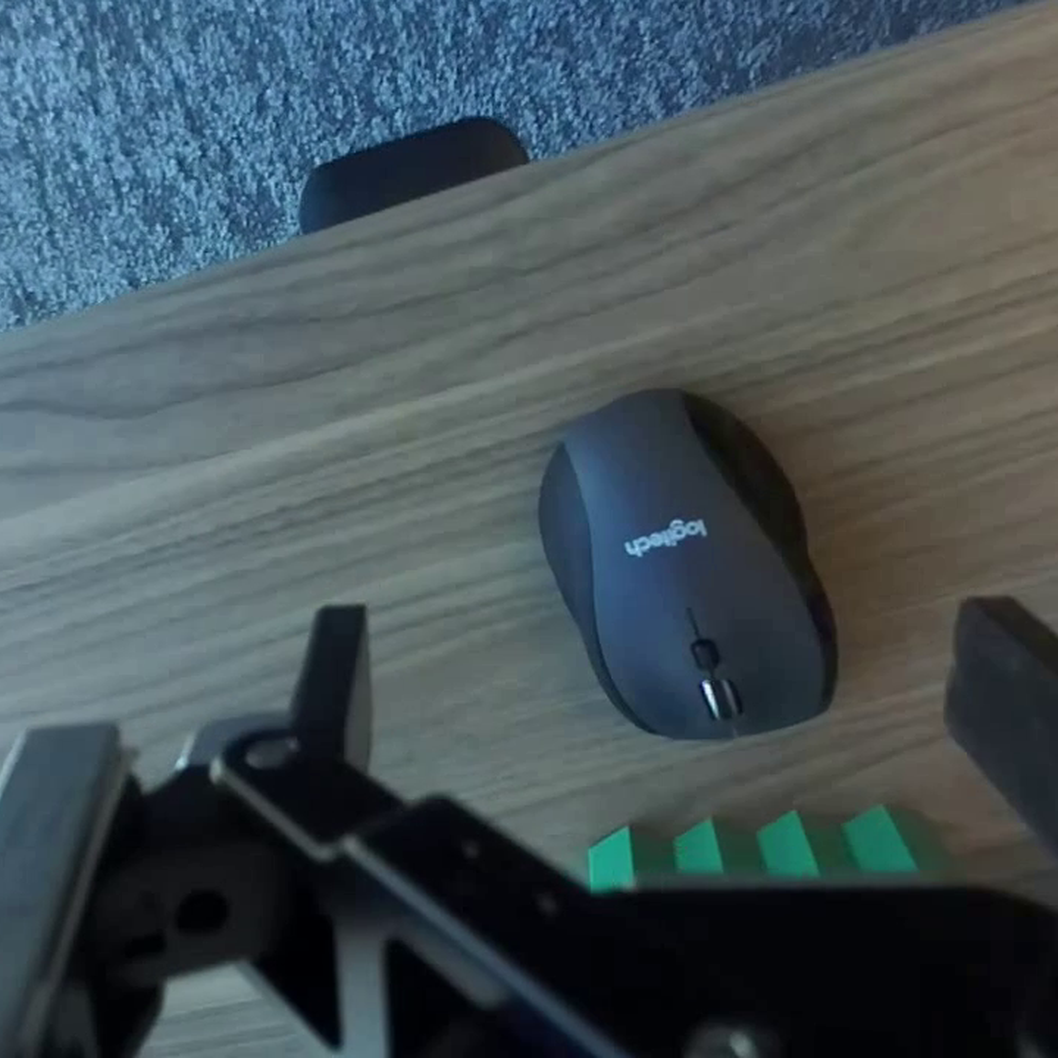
The physical width of the mouse located at 686,573 comes out to 6.6 centimetres.
Measured in 3D, the distance from the wood-look table located at 194,487 to the mouse located at 686,573 is 14.5 centimetres.
The length of the mouse located at 686,573 is about 9.8 centimetres.
